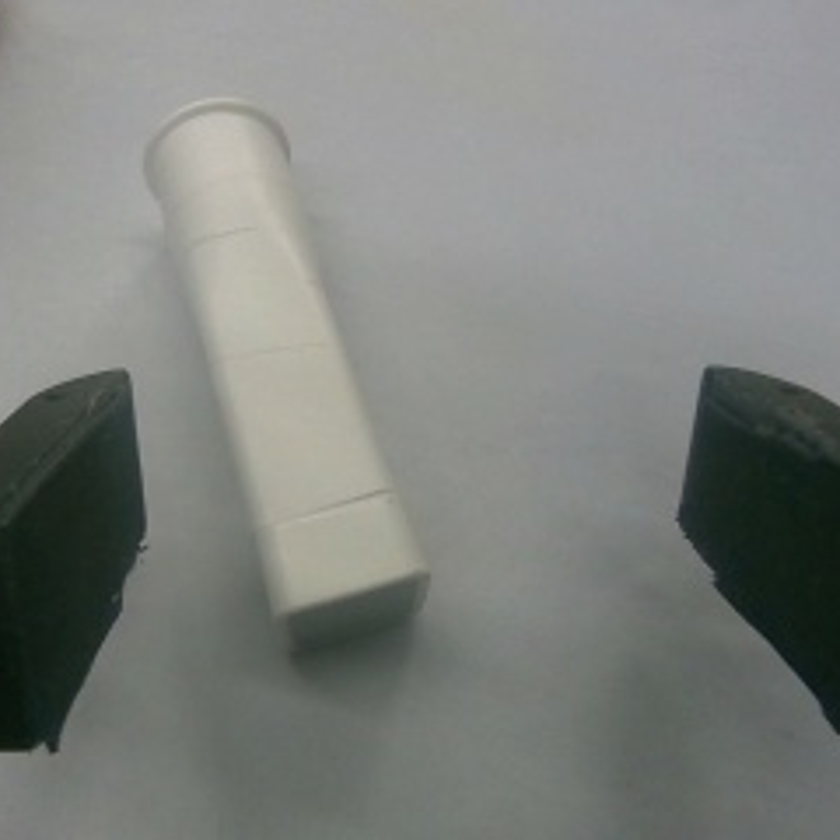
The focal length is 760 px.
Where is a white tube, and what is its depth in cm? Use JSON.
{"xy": [341, 565], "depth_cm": 9.4}
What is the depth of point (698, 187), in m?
0.155
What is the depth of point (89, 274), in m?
0.145
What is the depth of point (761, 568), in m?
0.082
